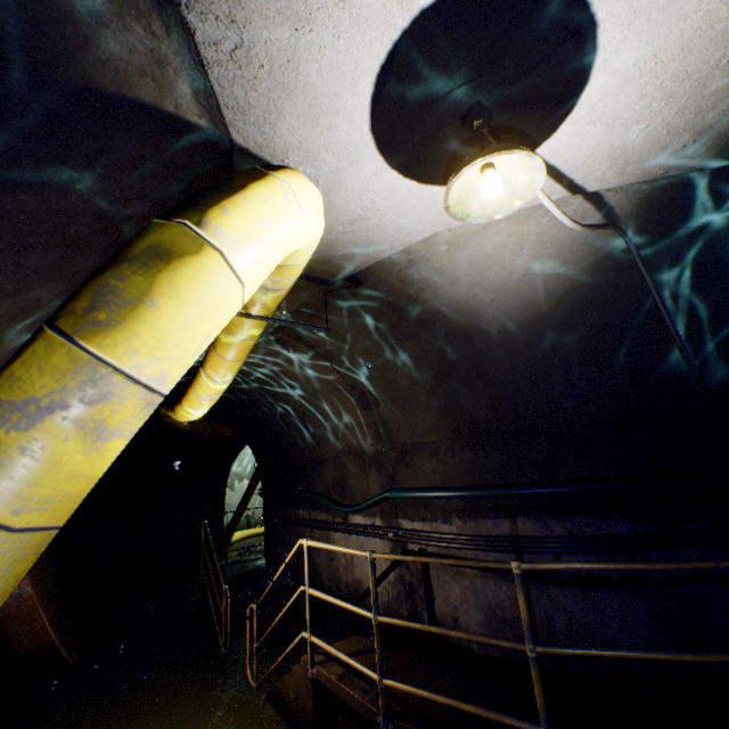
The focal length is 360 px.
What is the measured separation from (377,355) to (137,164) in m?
3.08

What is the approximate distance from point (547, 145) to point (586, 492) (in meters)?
3.14

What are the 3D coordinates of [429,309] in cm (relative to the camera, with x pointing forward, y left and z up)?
(383, -69, 58)

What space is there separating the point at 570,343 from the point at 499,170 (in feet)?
7.78

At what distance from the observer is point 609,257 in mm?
3195

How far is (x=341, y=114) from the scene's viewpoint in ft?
6.24

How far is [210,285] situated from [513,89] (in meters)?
1.81

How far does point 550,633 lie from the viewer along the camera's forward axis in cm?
356

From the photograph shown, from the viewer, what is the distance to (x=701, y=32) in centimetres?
167

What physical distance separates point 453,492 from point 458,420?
0.83 m

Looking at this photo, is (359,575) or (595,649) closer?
(595,649)

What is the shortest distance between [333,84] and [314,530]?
22.6 ft

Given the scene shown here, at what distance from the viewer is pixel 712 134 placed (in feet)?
7.32

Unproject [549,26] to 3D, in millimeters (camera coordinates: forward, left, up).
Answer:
(1595, -810, 1478)

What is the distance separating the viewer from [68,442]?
1054 millimetres

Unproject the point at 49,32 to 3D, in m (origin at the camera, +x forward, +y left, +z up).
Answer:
(1.42, 1.23, 1.29)

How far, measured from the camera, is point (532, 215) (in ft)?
9.63

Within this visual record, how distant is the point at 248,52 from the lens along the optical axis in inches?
62.8

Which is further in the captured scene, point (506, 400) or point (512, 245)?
point (506, 400)

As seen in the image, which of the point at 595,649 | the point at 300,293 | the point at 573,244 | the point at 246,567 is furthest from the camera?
the point at 246,567

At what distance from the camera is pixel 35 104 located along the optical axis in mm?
1568

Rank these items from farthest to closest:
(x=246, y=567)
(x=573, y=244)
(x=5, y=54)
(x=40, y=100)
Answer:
(x=246, y=567) > (x=573, y=244) > (x=40, y=100) > (x=5, y=54)

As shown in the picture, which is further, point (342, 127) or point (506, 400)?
point (506, 400)
